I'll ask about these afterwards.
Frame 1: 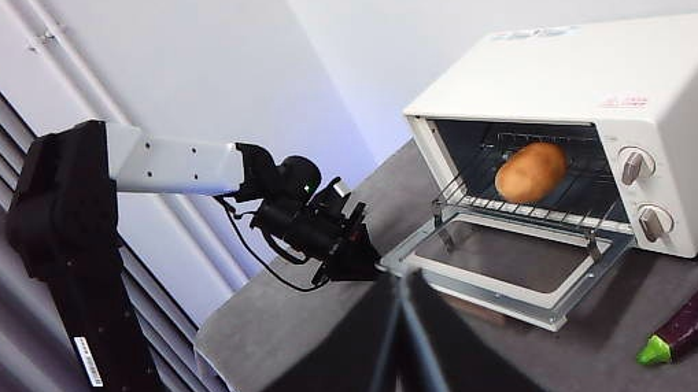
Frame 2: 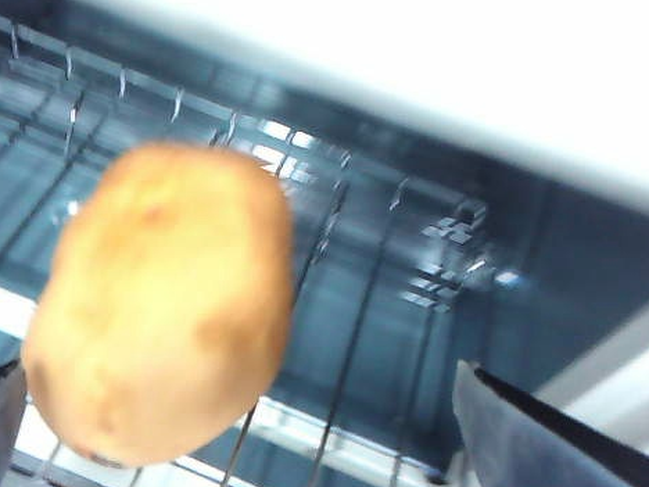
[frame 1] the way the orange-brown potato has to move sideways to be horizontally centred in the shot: left.
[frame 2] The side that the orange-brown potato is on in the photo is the left.
